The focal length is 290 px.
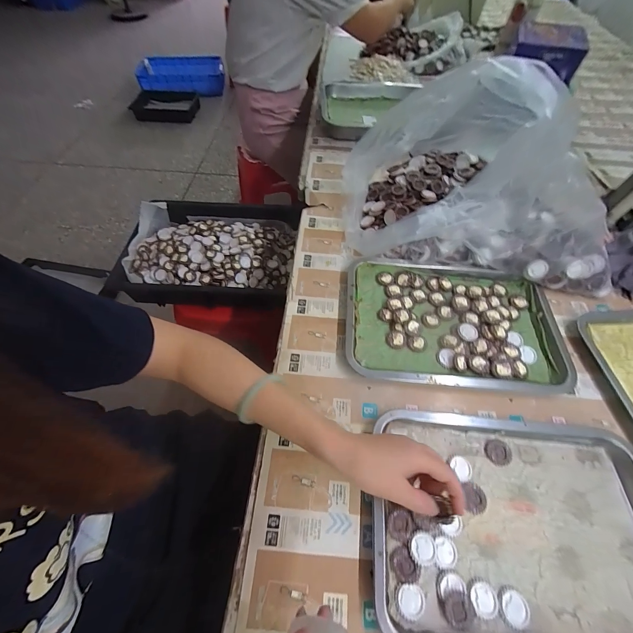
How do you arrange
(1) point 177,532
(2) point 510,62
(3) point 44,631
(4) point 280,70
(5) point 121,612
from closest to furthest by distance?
(3) point 44,631
(2) point 510,62
(5) point 121,612
(1) point 177,532
(4) point 280,70

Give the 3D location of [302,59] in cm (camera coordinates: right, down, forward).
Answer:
(-4.6, -84.5, 94.9)

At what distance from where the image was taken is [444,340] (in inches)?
16.63

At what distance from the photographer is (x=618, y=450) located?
344 millimetres

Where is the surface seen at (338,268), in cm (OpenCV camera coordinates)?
(3.8, -8.4, 50.3)

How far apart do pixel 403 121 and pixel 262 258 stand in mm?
429

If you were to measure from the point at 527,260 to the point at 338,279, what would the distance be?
299mm

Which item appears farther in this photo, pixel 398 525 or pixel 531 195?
pixel 531 195

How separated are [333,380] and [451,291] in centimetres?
25.1

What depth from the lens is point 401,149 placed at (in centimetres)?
47.0

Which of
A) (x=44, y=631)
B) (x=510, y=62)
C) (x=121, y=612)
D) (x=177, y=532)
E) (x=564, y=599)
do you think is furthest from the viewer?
(x=177, y=532)

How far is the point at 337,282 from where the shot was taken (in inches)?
19.25

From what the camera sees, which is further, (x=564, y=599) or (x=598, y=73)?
(x=598, y=73)

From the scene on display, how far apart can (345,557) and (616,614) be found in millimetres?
262

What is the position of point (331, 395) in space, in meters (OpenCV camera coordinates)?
(0.020, 0.105, 0.385)

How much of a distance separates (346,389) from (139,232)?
2.365ft

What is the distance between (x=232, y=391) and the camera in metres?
0.306

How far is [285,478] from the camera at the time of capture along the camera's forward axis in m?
0.331

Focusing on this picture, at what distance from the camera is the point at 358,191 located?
21.92 inches

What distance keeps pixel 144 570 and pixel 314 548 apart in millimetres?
273

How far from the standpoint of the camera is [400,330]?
1.407 ft
